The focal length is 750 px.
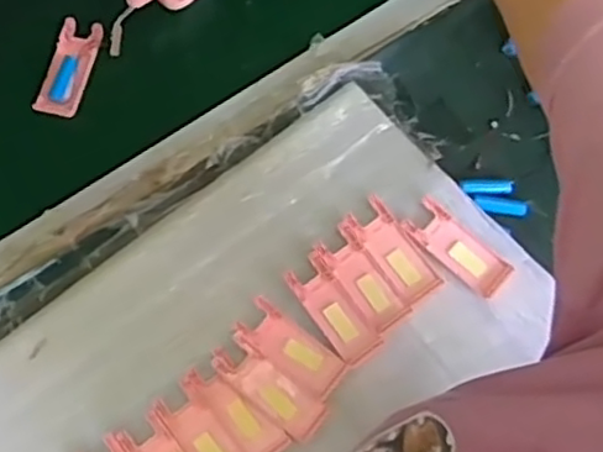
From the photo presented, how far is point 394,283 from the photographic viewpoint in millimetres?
684

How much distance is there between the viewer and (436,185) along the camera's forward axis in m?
0.699

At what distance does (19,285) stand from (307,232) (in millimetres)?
268

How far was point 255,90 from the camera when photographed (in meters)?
0.734

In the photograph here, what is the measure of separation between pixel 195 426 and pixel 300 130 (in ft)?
0.952

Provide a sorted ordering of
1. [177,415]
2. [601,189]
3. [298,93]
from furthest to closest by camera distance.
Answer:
[298,93] > [177,415] > [601,189]

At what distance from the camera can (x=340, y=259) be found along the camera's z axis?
688 millimetres

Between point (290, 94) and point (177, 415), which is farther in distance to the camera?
point (290, 94)

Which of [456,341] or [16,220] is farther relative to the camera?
[16,220]

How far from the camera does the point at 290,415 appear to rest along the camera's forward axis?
0.649 meters

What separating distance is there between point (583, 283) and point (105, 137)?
557 mm

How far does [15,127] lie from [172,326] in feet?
0.842

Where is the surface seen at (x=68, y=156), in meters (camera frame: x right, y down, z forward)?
(-0.234, -0.070, 0.751)

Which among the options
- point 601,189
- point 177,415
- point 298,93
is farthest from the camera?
point 298,93

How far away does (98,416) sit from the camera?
2.130 ft

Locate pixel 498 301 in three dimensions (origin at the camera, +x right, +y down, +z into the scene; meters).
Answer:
(0.178, 0.069, 0.681)

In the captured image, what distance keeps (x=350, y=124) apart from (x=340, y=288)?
0.159 metres

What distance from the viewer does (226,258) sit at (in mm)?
686

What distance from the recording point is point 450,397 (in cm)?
38.5

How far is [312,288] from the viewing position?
681 millimetres

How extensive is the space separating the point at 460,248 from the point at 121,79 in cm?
37.8

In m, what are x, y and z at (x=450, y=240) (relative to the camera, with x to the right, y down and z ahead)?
(0.137, 0.013, 0.692)
